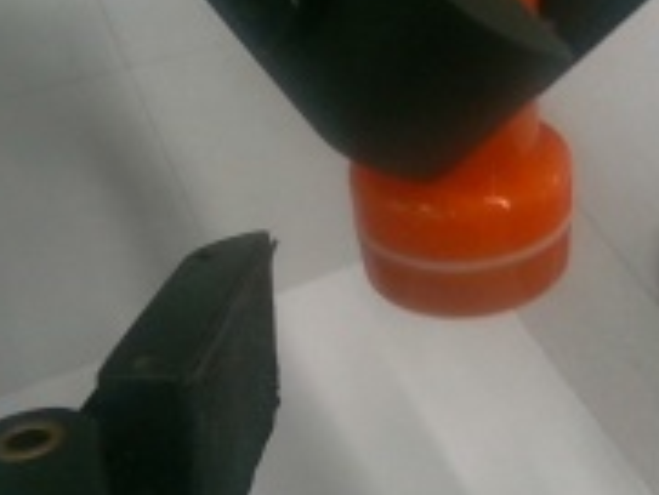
Input: Tell me the distance from the viewpoint to the spot at (311, 431). Answer in metres. Tell me briefly.
Output: Close to 0.164 m.
Input: Which one's further back, the spot at (613, 427) or the spot at (187, 460)? Answer in a sentence.
Output: It would be the spot at (613, 427).
Input: What's the spatial distance between the spot at (598, 303) and the spot at (588, 467), in metres? Answer in a sentence.
Output: I'd say 0.042 m.
